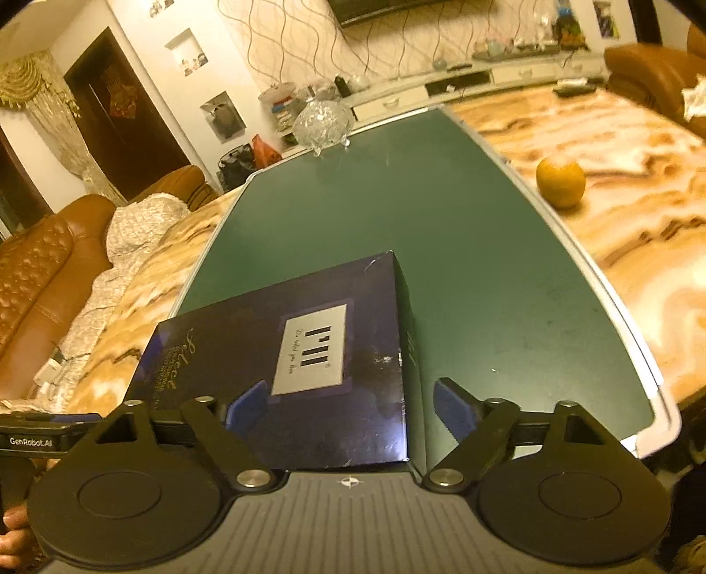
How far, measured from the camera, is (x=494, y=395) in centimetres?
21.8

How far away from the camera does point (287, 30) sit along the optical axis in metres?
1.625

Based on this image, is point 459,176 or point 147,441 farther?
point 459,176

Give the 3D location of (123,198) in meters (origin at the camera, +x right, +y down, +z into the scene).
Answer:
(-1.985, -0.926, 2.294)

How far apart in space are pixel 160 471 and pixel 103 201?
7.295 feet

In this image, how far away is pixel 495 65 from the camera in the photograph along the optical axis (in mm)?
1487

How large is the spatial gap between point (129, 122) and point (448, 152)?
3039 millimetres

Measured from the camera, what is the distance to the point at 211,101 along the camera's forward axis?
6.248 feet

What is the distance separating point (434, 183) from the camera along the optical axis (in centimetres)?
45.2

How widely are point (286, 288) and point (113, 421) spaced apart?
19.1 centimetres

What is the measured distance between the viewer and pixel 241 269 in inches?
19.75

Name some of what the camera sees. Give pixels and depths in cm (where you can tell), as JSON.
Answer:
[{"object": "orange", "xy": [559, 181], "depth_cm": 29.9}, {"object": "cut-glass bowl", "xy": [322, 121]}]

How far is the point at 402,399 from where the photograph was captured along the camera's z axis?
0.158m

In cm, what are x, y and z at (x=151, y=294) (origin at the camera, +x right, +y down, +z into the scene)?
(-44.8, -2.1, 64.8)

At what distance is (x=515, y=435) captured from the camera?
0.259ft

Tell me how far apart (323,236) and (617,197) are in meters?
0.419

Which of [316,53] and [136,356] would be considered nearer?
[136,356]

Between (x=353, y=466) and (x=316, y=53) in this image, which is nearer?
(x=353, y=466)
